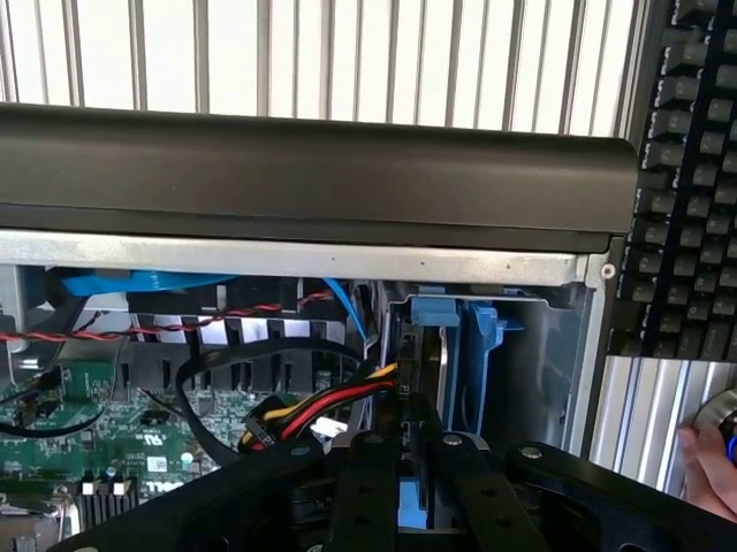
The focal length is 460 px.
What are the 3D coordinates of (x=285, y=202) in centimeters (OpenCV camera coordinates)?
(-2.5, -2.4, 13.7)

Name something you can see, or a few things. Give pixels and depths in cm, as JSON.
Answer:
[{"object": "disk", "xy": [424, 351], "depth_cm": 17.2}]

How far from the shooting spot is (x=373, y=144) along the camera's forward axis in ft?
0.454

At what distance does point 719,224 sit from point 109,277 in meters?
0.336

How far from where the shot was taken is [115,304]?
21.2 centimetres

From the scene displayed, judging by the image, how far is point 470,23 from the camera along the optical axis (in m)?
0.288

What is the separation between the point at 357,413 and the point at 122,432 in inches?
7.22

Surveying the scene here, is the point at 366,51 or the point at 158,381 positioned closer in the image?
the point at 158,381

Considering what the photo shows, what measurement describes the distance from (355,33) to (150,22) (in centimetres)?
12.8

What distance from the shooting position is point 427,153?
139 mm

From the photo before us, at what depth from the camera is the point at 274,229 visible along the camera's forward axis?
139 mm

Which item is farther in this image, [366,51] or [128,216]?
[366,51]

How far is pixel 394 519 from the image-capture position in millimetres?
74

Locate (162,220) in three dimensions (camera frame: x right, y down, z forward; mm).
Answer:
(-62, -19, 137)

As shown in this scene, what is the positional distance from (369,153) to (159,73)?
0.723 feet

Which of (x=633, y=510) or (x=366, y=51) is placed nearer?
(x=633, y=510)

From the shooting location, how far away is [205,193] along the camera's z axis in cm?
13.5

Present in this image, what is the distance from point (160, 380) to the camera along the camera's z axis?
0.226m
